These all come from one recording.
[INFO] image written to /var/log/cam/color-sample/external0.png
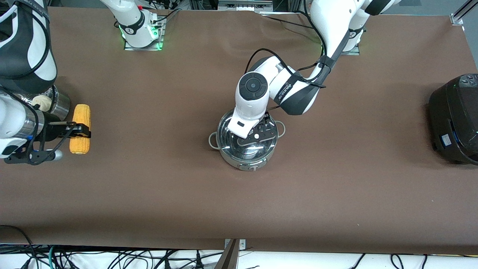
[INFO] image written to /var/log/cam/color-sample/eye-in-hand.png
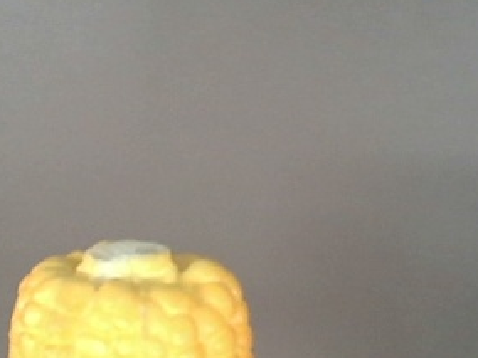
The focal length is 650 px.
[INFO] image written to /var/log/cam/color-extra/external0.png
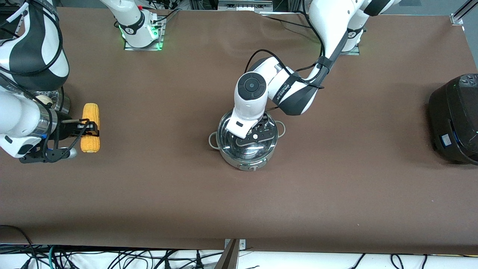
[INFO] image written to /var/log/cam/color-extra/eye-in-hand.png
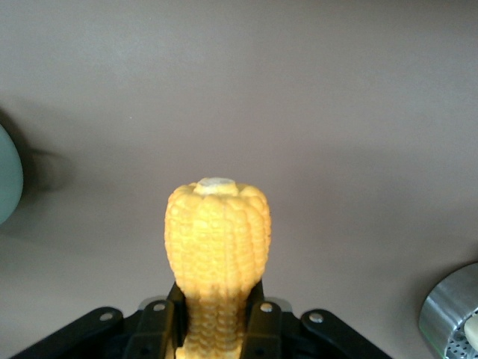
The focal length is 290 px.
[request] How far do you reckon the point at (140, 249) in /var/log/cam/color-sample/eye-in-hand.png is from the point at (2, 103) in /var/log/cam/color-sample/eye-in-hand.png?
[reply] 35.4 cm
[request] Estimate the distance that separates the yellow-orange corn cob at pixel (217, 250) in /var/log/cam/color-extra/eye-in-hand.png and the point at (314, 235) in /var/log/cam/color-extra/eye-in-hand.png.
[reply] 40.7 cm
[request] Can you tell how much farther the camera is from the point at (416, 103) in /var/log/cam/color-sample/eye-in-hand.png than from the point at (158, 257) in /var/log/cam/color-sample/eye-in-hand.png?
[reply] 32.6 cm
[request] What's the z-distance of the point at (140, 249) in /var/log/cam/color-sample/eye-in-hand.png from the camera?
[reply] 13.1 cm
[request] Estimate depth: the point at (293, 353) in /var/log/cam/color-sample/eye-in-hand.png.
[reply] 48.9 cm
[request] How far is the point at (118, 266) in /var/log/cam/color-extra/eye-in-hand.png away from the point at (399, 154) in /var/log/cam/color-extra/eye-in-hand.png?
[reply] 52.7 cm
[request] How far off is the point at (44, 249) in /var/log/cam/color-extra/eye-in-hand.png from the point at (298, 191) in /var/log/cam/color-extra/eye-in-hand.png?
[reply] 48.4 cm
